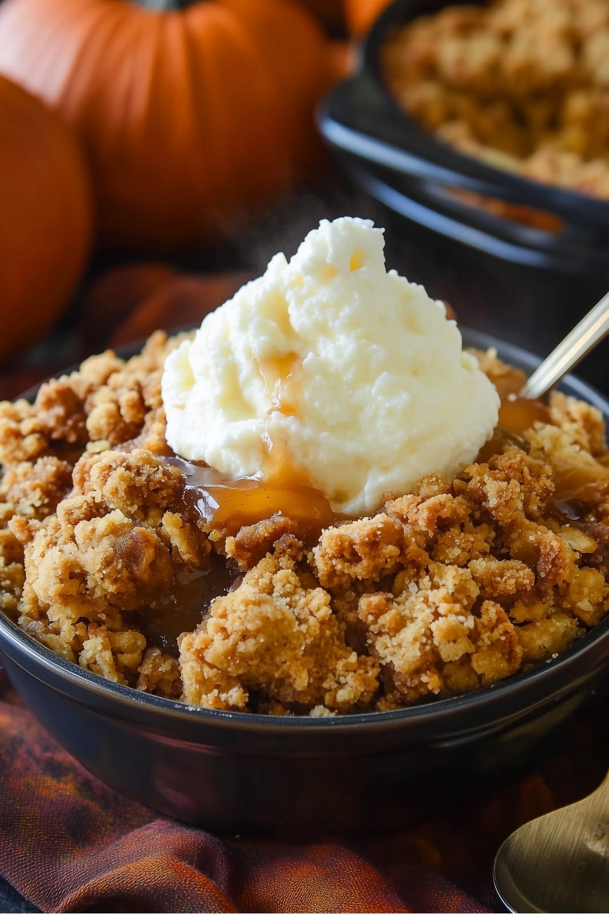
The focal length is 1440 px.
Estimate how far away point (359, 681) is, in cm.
29.6
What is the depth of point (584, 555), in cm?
32.0
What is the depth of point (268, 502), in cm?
31.8
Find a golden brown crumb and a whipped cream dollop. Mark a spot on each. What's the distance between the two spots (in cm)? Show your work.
Golden brown crumb: at (273, 648), depth ≈ 29.9 cm
Whipped cream dollop: at (329, 377), depth ≈ 32.6 cm
Offset across the image ≈ 5.9 cm
Depth offset = 32.6 − 29.9 = 2.7 cm
Distance = √(offset across the image² + depth offset²) = √(5.9² + 2.7²) = 6.5 cm
